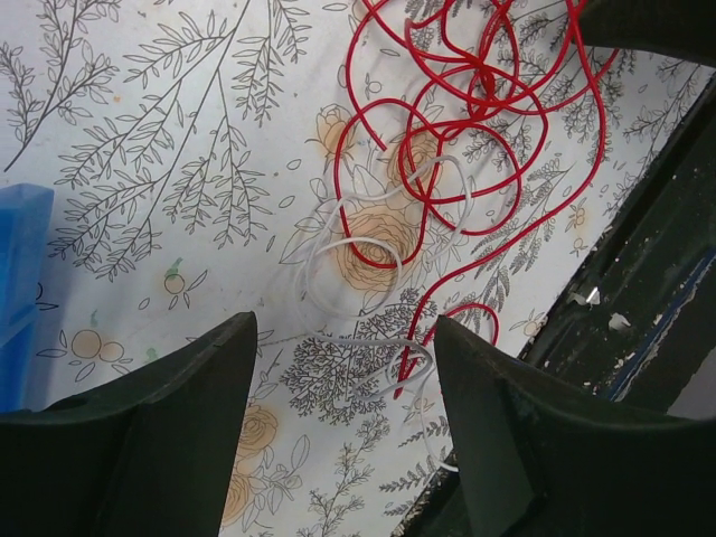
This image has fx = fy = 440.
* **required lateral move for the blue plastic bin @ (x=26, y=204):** left
